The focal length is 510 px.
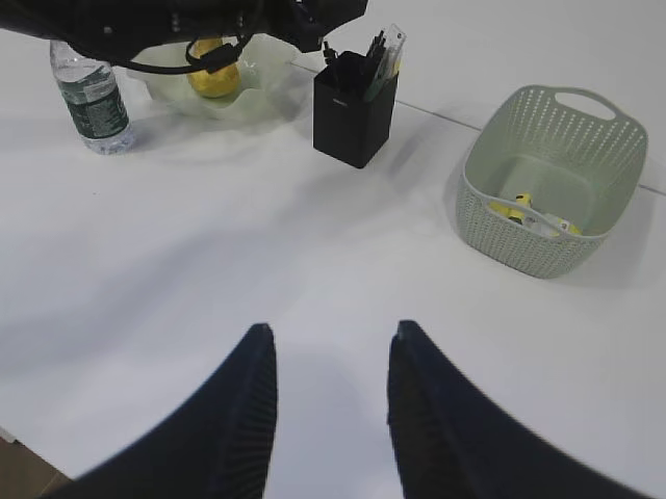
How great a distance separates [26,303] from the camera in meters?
0.501

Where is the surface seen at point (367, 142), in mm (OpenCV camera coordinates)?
(39, -102, 604)

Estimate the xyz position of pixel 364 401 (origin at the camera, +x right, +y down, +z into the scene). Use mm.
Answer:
(26, 150, 446)

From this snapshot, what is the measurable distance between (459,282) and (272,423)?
1.448 ft

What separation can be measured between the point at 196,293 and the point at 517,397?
316mm

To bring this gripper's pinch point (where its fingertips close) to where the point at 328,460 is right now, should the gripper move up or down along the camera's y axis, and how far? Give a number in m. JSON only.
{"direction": "down", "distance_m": 0.161}

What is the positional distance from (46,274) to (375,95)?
38.6cm

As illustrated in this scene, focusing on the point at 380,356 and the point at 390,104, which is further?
the point at 390,104

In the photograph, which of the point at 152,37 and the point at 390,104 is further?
the point at 390,104

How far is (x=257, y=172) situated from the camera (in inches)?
24.55

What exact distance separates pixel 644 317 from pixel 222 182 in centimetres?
47.3

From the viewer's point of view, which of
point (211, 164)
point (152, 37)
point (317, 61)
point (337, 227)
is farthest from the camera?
point (317, 61)

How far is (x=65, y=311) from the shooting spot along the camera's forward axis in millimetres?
496

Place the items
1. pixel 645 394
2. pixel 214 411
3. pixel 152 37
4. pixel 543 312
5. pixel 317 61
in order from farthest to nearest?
pixel 317 61, pixel 543 312, pixel 645 394, pixel 152 37, pixel 214 411

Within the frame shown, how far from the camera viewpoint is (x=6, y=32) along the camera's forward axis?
31.59 inches

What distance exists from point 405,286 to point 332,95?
0.227 metres

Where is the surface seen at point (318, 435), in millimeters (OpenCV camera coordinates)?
(-13, 172, 427)

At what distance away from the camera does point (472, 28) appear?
0.840m

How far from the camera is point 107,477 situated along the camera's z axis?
0.063 meters

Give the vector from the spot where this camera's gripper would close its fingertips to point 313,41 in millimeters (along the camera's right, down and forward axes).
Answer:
(-16, -176, 288)

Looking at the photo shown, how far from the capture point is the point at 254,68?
29.58 inches

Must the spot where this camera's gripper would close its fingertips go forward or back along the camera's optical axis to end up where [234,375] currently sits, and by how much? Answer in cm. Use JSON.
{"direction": "back", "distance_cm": 3.0}

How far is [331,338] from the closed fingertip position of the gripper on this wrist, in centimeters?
37.0

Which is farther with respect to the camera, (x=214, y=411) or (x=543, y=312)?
(x=543, y=312)

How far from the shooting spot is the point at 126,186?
1.972ft

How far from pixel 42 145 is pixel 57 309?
0.253 m

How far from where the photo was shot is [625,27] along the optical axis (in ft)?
2.763
